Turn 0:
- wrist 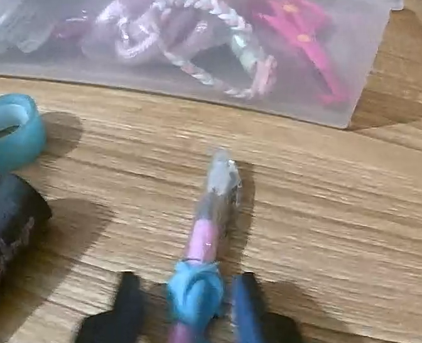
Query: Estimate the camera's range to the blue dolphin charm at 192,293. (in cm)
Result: The z-distance from the camera to the blue dolphin charm at 192,293 is 11.4 centimetres.
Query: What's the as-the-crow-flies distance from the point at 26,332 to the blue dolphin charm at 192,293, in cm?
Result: The straight-line distance between the point at 26,332 and the blue dolphin charm at 192,293 is 6.0 centimetres.
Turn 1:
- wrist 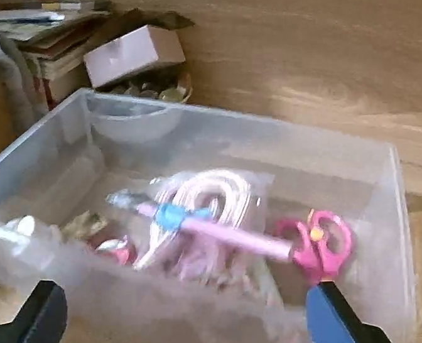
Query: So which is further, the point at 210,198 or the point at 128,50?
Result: Of the pair the point at 210,198 and the point at 128,50, the one farther out is the point at 128,50.
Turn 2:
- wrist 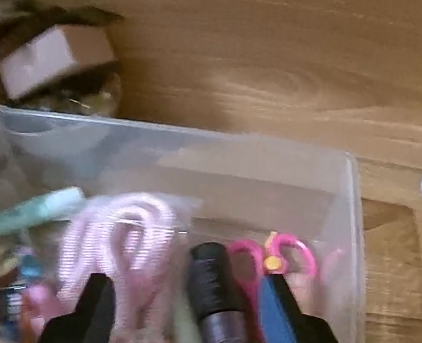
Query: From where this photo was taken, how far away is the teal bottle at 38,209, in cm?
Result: In this image, the depth of the teal bottle at 38,209 is roughly 25.5 centimetres.
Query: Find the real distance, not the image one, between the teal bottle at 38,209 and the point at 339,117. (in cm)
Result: Taking depth into account, the teal bottle at 38,209 and the point at 339,117 are 25.2 centimetres apart.
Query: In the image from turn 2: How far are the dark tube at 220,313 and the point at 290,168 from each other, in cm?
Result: From the dark tube at 220,313 to the point at 290,168 it is 9.3 centimetres.
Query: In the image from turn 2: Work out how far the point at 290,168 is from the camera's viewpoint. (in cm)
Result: Relative to the camera, the point at 290,168 sits at a depth of 22.7 centimetres.
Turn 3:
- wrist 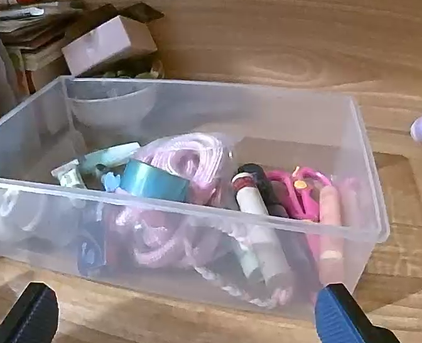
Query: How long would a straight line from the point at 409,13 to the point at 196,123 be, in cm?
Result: Measured in 3D, the distance from the point at 409,13 to the point at 196,123 is 24.0 centimetres.
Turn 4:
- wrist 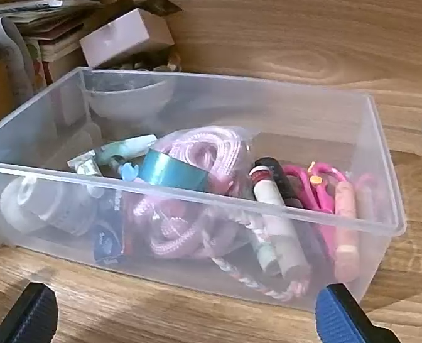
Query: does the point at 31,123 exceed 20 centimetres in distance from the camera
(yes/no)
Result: Yes
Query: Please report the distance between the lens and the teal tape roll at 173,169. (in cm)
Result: Relative to the camera, the teal tape roll at 173,169 sits at a depth of 21.6 centimetres.
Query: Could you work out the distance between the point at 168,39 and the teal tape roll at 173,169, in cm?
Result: The point at 168,39 and the teal tape roll at 173,169 sit about 22.8 centimetres from each other.
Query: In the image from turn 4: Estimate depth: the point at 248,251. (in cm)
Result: The distance between the camera and the point at 248,251 comes out to 19.0 centimetres.
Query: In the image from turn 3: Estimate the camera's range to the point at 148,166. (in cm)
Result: Relative to the camera, the point at 148,166 sits at a depth of 21.6 centimetres.
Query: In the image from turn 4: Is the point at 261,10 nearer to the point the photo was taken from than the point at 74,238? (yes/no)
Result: No
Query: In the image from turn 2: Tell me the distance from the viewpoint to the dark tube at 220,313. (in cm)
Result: The camera depth at the dark tube at 220,313 is 18.8 centimetres.
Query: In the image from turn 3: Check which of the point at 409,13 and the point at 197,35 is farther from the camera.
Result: Given the point at 409,13 and the point at 197,35, the farther one from the lens is the point at 197,35.
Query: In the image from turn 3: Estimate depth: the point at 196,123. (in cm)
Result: Judging by eye, the point at 196,123 is 32.4 centimetres from the camera.
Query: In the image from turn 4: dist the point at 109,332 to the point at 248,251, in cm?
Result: Measured in 3D, the distance from the point at 109,332 to the point at 248,251 is 9.0 centimetres.
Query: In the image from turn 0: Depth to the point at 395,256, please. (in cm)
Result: The distance from the camera to the point at 395,256 is 13.9 centimetres.
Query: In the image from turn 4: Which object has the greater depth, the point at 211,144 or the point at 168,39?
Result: Comparing how far the point at 211,144 and the point at 168,39 are from the camera, the farther is the point at 168,39.
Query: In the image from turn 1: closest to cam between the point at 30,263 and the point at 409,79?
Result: In the comparison between the point at 30,263 and the point at 409,79, the closer to the camera is the point at 30,263.
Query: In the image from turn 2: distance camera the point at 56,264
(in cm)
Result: The camera is separated from the point at 56,264 by 23.9 centimetres.
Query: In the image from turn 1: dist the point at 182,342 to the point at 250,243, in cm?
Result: Measured point to point, the point at 182,342 and the point at 250,243 are 6.8 centimetres apart.
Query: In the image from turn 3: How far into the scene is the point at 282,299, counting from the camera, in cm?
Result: Along the camera's viewing axis, the point at 282,299 is 19.8 centimetres out.
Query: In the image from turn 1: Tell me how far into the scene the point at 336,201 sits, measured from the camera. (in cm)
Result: The camera is separated from the point at 336,201 by 29.5 centimetres.
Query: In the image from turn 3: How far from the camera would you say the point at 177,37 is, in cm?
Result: The camera depth at the point at 177,37 is 40.0 centimetres.
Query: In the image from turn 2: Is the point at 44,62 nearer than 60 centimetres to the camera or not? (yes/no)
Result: Yes
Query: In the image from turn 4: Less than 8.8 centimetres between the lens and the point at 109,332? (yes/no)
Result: No
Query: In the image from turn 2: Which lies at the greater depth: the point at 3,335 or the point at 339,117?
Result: From the camera's viewpoint, the farther of the point at 3,335 and the point at 339,117 is the point at 339,117.
